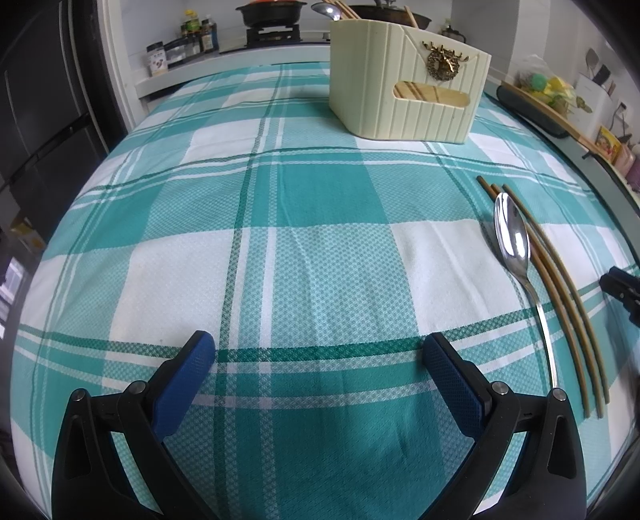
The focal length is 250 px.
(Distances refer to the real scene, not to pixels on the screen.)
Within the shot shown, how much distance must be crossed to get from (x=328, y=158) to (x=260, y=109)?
0.162 m

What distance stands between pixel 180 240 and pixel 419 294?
0.485 feet

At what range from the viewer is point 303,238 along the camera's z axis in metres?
0.143

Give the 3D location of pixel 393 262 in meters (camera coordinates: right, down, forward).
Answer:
(0.042, -0.001, 0.134)

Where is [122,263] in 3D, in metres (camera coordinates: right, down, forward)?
(-0.136, -0.001, 0.132)

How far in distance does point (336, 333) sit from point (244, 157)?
0.559 feet

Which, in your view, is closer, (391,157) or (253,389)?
(253,389)

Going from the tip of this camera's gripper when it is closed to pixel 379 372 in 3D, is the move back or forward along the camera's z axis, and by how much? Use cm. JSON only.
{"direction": "back", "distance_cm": 3.1}

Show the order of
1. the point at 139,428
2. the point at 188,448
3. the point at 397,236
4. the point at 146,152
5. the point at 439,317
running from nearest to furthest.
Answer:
the point at 139,428, the point at 188,448, the point at 439,317, the point at 397,236, the point at 146,152

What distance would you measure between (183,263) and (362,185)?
0.134 metres

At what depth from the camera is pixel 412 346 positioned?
0.349ft

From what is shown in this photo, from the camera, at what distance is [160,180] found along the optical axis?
18.5cm

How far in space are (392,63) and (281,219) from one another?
16.6 cm

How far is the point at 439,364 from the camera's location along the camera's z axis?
87 mm

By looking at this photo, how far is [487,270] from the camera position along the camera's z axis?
0.425 ft

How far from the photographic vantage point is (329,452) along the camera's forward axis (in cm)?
8.0

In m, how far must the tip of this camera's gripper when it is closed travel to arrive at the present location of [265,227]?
0.068

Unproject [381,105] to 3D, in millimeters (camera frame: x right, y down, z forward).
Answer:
(58, -146, 186)

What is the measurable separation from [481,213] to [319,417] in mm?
180

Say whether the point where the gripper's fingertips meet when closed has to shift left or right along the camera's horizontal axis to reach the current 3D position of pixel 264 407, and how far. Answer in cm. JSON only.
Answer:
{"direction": "left", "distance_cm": 2.3}

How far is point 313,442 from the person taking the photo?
0.270 ft

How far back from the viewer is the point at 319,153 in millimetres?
199

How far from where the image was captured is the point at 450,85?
0.549 ft

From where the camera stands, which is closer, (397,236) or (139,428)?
(139,428)

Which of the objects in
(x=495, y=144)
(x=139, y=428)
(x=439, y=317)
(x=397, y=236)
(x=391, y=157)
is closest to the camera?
(x=139, y=428)

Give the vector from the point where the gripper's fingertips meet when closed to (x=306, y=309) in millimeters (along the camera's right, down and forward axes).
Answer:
(-5, -13, -13)
